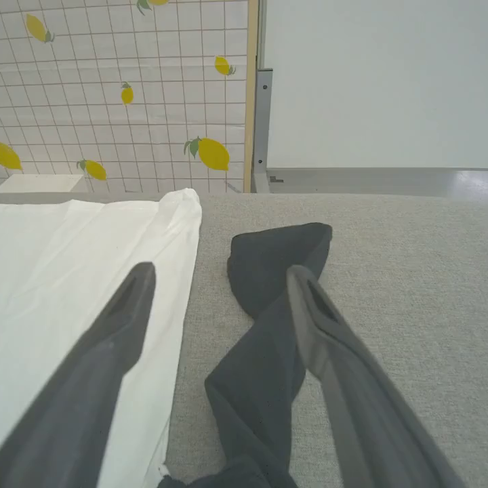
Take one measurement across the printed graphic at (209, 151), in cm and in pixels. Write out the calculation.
Physical size ≈ 10.7 cm
Opposite edges: (192, 140), (228, 164)
Apparent size = √((228 − 192)² + (164 − 140)²) = 43 px
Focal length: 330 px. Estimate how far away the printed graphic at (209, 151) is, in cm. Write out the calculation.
Distance from the camera = focal length × physical size ÷ apparent size = 330 × 10.7 ÷ 43 = 82.1 cm
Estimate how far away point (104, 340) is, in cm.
7.7
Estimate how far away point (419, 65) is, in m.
0.815
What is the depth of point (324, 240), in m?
0.259
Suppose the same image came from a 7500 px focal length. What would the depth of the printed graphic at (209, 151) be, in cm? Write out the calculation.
Distance from the camera = focal length × physical size ÷ apparent size = 7500 × 10.7 ÷ 43 = 1866.3 cm
